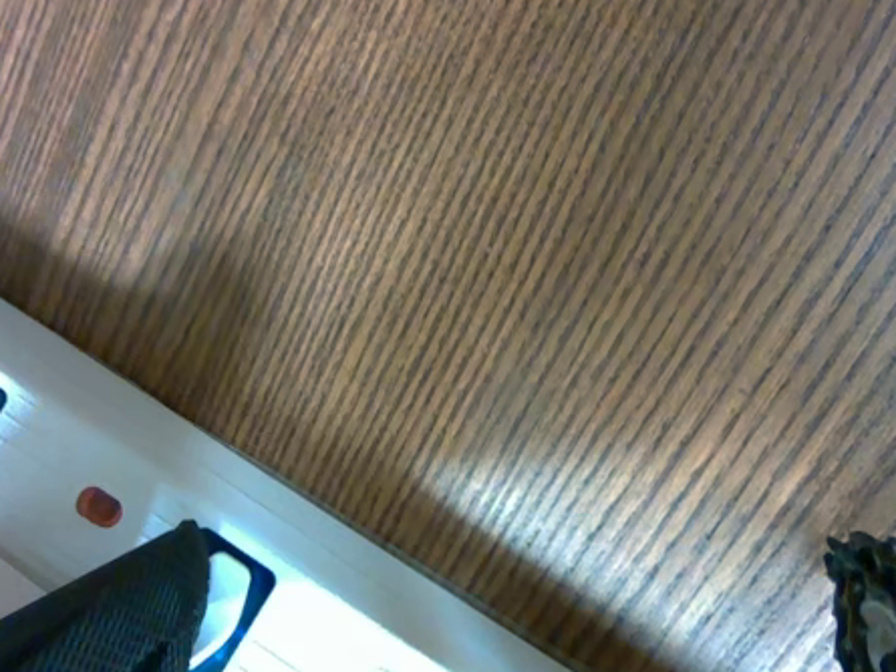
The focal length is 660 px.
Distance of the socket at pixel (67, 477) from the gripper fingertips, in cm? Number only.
7.5
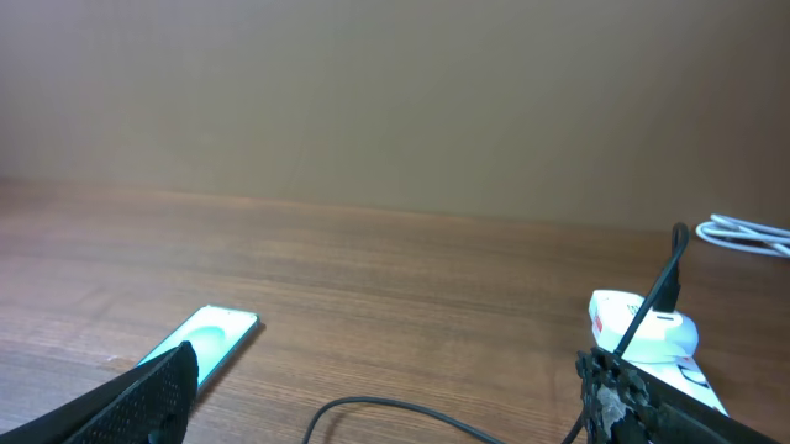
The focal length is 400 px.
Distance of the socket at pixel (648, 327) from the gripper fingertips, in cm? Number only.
29.5
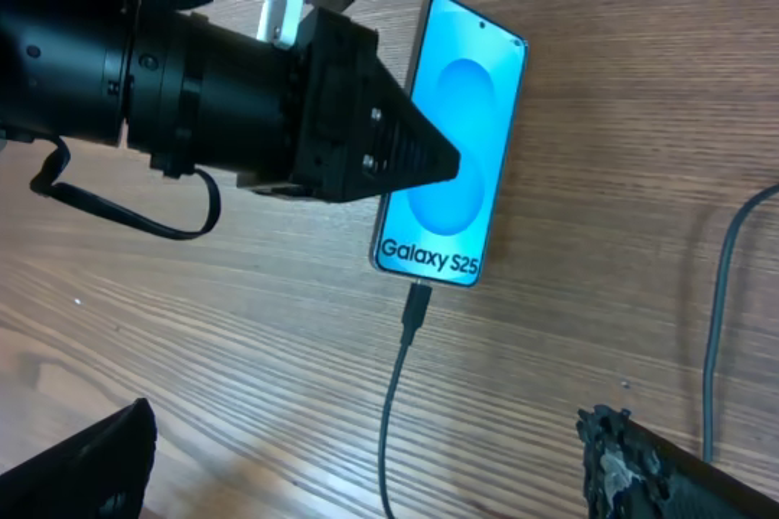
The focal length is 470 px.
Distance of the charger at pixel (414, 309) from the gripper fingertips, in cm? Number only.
20.1
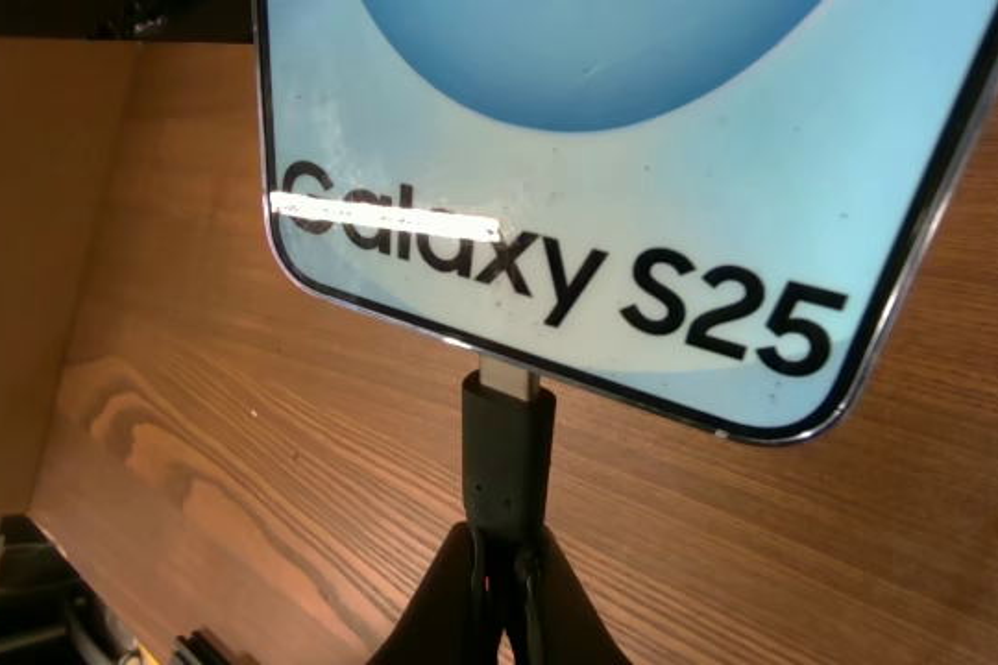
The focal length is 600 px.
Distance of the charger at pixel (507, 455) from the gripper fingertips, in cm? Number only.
2.1
